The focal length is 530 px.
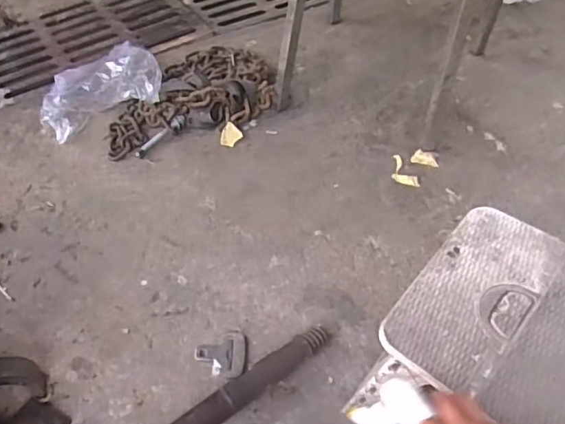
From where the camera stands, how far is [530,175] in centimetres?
114.0

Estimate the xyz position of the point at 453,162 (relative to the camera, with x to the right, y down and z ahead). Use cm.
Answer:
(35.2, -10.2, 115.6)

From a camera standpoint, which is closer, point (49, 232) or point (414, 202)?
point (49, 232)

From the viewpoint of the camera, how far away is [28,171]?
107.6 cm

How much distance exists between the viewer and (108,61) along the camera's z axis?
127.3cm

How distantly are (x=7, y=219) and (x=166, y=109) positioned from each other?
1.349ft

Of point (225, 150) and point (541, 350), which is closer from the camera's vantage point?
point (541, 350)

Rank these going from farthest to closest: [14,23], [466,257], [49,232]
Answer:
[14,23] → [49,232] → [466,257]

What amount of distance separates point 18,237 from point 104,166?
0.231 m

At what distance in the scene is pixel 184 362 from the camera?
812mm

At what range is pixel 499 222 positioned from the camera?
0.733m

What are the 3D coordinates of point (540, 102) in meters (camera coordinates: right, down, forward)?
(0.593, -0.252, 1.309)

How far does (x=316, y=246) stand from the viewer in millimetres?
974

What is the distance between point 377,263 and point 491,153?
0.408 m

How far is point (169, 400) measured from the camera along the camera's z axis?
77.5 cm

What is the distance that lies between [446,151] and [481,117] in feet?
0.520

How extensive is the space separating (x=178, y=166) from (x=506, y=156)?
0.688m

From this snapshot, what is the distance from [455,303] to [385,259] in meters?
0.321

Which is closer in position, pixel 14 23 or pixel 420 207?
pixel 420 207

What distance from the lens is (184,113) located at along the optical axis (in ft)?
3.832

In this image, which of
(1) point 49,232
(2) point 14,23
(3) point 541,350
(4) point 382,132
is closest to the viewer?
(3) point 541,350

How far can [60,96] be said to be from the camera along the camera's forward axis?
1.208 meters

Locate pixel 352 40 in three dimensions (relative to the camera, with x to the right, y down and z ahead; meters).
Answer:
(0.185, -0.461, 1.466)
